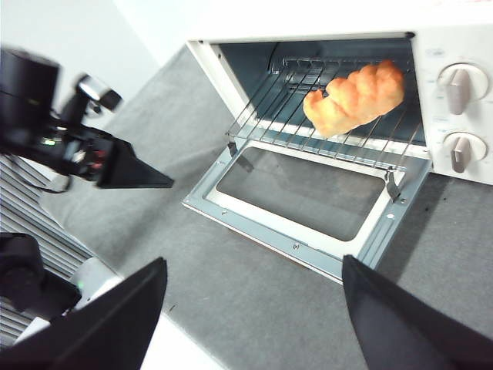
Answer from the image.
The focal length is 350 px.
I want to know the distance between the gripper fingertips and the bread at (362, 96). Give it in cm. I'd put it at 29.4 centimetres.
distance from fingertips to the oven at (317, 198)? Give it in cm. 34.8 centimetres away.
